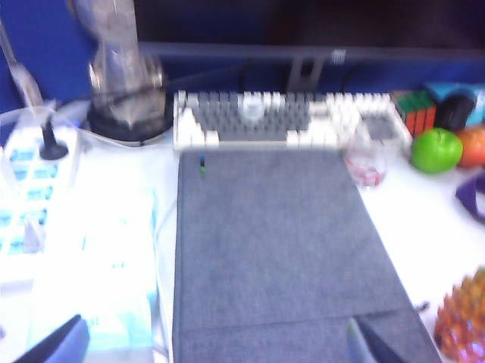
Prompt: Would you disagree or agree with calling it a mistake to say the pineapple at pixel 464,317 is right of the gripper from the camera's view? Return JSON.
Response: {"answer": "disagree"}

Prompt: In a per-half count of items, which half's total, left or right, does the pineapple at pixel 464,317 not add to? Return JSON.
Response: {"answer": "left"}

